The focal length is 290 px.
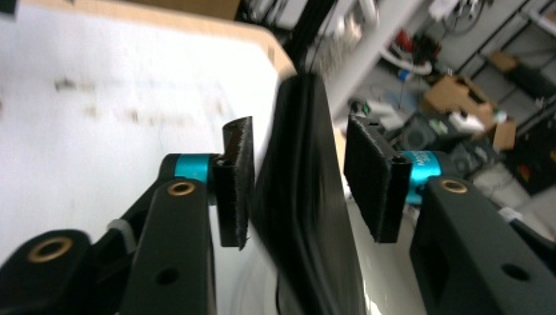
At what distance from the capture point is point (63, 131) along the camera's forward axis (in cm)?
25.6

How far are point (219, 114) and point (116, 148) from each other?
0.412 ft

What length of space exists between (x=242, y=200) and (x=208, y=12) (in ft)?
6.419

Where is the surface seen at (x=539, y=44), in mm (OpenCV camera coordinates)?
(2124, -916, 2350)

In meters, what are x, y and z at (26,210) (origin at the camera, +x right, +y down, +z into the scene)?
(-0.181, 0.038, 0.206)

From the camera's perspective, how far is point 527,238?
0.218 ft

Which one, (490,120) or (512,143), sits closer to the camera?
(490,120)

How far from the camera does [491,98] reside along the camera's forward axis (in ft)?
8.550

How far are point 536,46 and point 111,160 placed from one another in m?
3.222

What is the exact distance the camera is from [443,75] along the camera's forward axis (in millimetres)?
2696

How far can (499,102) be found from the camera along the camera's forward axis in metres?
2.533

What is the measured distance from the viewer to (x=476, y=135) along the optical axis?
151.2cm

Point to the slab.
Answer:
(308, 163)

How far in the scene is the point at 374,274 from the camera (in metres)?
0.275

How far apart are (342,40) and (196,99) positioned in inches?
8.40

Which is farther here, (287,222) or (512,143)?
(512,143)

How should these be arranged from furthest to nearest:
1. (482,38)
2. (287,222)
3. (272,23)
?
(482,38)
(272,23)
(287,222)

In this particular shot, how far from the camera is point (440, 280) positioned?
0.064m
